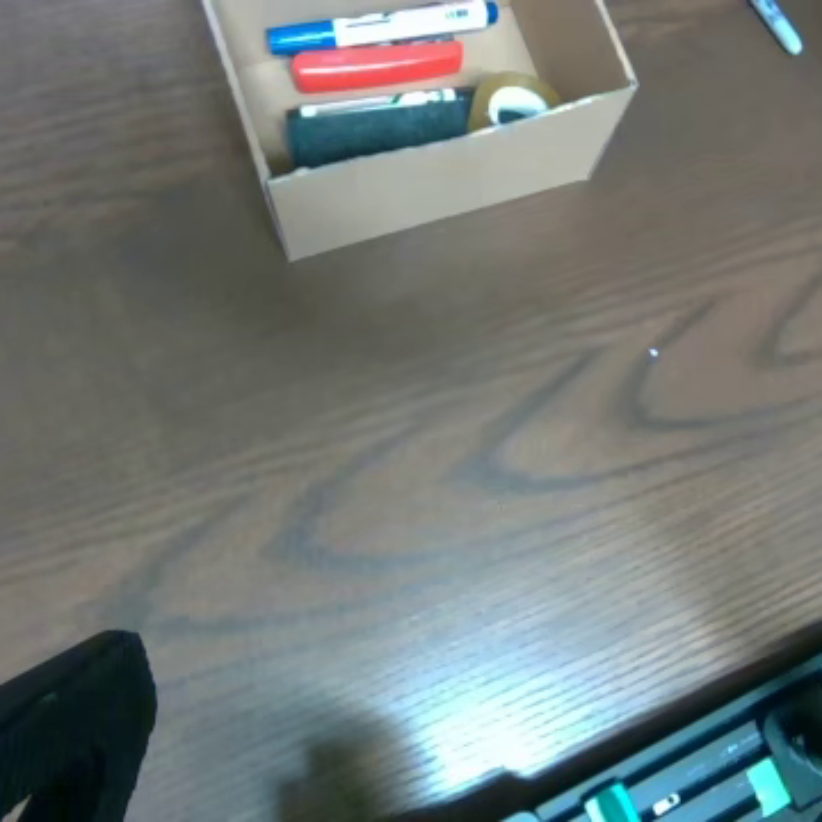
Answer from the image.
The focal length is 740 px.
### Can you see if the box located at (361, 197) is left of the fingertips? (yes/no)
Yes

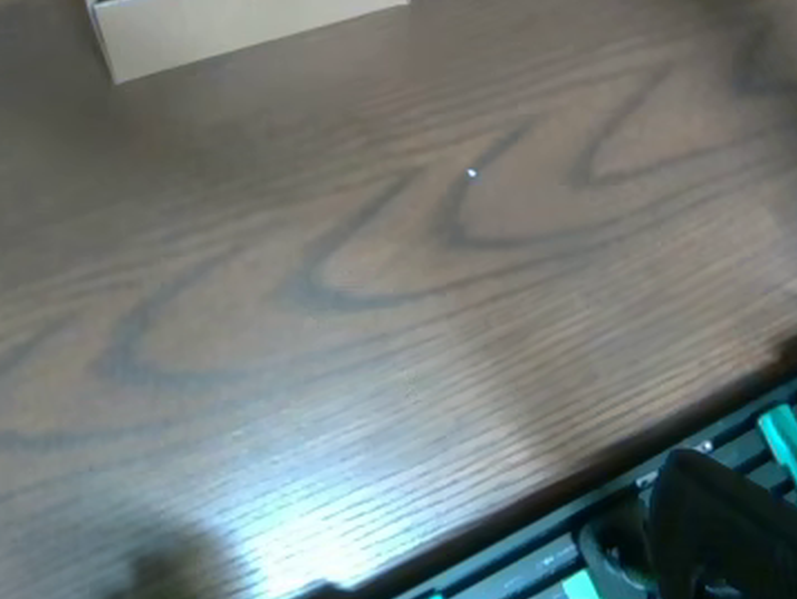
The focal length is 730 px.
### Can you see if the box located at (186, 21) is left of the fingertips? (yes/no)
Yes

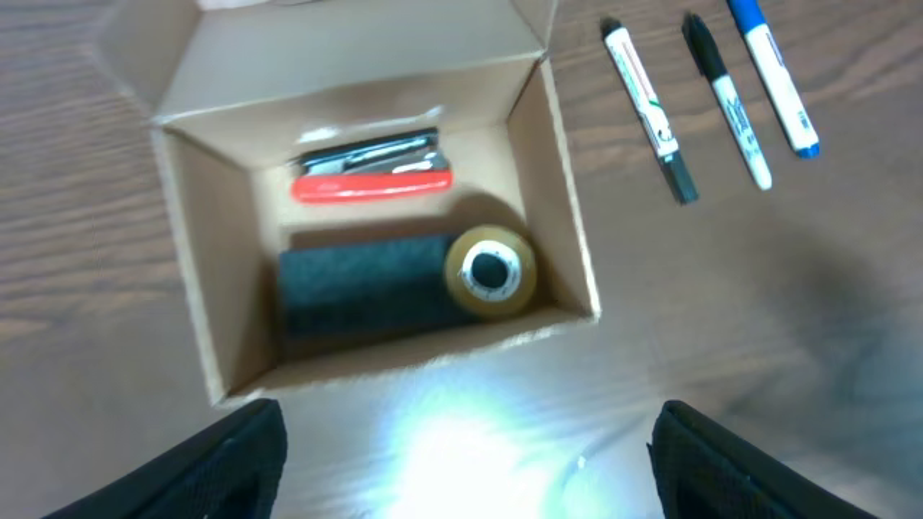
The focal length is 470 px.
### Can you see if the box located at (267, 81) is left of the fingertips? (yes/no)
Yes

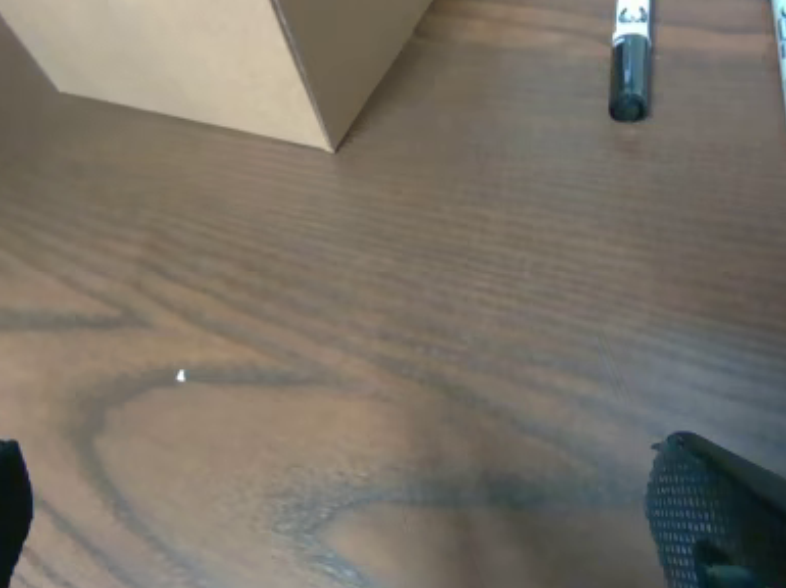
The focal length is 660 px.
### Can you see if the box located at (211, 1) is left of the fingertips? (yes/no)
Yes

